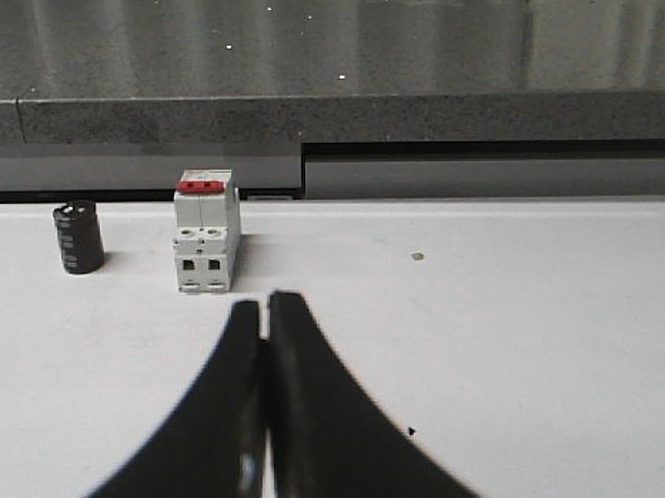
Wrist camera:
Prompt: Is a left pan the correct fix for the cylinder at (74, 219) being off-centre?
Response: yes

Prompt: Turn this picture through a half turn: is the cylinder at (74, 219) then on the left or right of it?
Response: right

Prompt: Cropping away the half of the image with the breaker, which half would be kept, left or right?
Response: right

